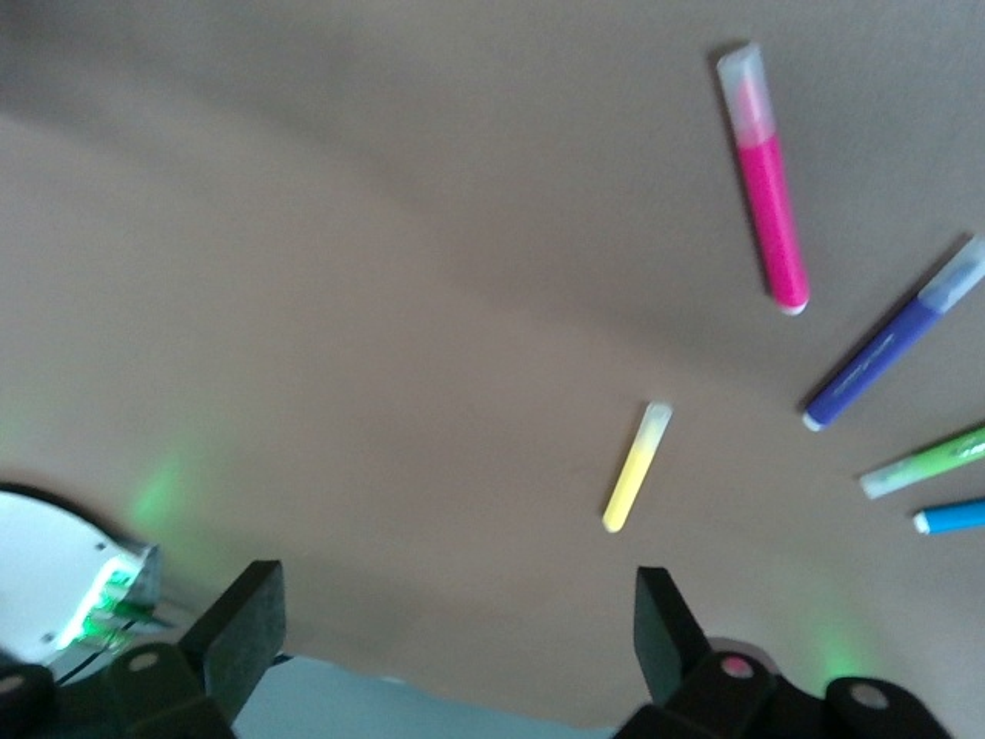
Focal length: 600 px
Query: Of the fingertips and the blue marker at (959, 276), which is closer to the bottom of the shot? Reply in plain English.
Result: The fingertips are closer to the bottom edge than the blue marker at (959, 276).
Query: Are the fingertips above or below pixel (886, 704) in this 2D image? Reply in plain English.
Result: The fingertips appear above pixel (886, 704) in the 2D image.
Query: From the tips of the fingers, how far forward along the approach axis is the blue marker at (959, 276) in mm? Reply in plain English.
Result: The forward distance from the fingertips along the gripper's axis to the blue marker at (959, 276) is 129 mm.
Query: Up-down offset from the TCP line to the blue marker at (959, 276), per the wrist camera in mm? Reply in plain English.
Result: In the gripper's frame, the blue marker at (959, 276) sits relative to its pointing line, up or down, at 99 mm up.
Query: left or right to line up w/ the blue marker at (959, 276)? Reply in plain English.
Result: In this image, the blue marker at (959, 276) sits on the gripper's right.
